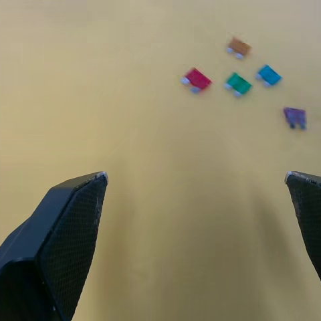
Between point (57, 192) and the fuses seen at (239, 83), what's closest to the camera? Point (57, 192)
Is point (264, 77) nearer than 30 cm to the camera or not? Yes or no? Yes
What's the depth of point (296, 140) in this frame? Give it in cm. Approx. 19.6 cm
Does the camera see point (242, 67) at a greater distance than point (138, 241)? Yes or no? Yes
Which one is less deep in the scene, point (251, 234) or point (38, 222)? Point (38, 222)
